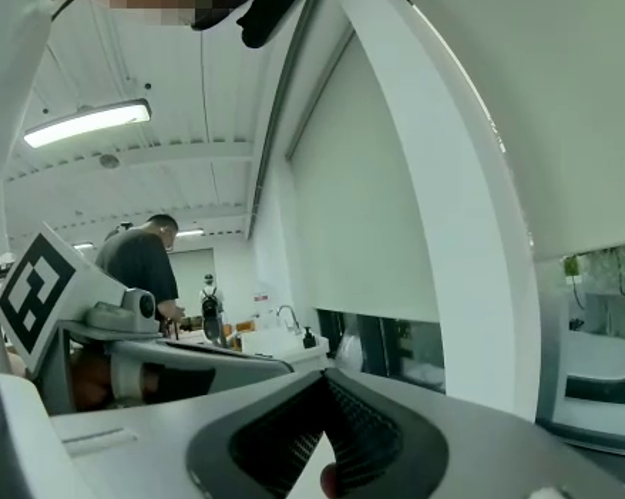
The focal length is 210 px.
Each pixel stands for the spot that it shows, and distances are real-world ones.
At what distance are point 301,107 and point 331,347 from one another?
6.938 feet

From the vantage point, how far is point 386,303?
0.944m

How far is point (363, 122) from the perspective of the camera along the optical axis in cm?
96.8

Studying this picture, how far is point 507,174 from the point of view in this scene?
407mm

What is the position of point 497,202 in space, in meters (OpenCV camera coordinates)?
(0.390, -0.108, 0.363)

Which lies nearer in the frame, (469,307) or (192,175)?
(469,307)

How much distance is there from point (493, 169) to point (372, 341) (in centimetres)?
118.2

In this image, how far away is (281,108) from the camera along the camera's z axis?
1.717 meters

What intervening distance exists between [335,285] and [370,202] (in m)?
0.663

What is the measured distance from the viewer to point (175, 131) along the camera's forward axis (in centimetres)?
186.7

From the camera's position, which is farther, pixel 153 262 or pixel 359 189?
pixel 359 189

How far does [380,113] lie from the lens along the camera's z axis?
847 mm

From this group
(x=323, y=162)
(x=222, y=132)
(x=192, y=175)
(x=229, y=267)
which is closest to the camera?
(x=323, y=162)

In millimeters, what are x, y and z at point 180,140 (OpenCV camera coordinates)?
(-1405, -1172, 1994)

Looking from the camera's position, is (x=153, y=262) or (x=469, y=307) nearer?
(x=469, y=307)

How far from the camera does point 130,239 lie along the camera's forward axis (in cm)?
80.8

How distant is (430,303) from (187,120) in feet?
7.950

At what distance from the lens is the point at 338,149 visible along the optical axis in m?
1.237

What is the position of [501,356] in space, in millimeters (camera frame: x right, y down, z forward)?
(411, 228, 333)

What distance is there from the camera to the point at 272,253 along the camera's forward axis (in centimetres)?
255.9

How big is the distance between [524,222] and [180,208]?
424.9 cm

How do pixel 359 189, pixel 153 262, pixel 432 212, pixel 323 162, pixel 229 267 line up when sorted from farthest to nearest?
pixel 229 267 > pixel 323 162 > pixel 359 189 > pixel 153 262 > pixel 432 212

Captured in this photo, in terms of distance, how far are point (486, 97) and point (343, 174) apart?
822 millimetres
